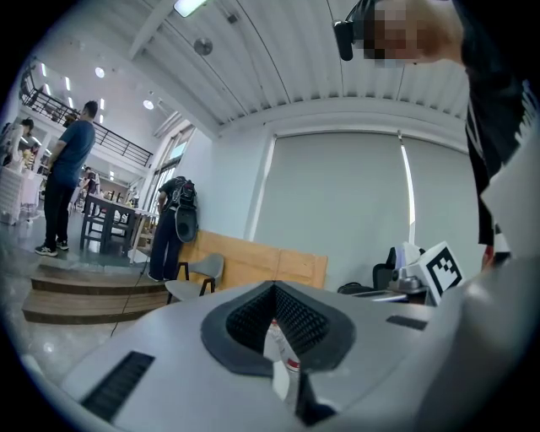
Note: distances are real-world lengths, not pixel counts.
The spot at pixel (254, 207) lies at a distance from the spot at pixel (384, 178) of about 151 centimetres.
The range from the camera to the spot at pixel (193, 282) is 118 centimetres.
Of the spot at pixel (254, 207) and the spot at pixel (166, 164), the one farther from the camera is the spot at pixel (166, 164).
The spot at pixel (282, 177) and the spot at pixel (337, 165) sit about 68 centimetres from each other.
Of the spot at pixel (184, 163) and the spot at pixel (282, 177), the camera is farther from the spot at pixel (184, 163).
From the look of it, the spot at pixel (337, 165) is 132 centimetres from the camera.
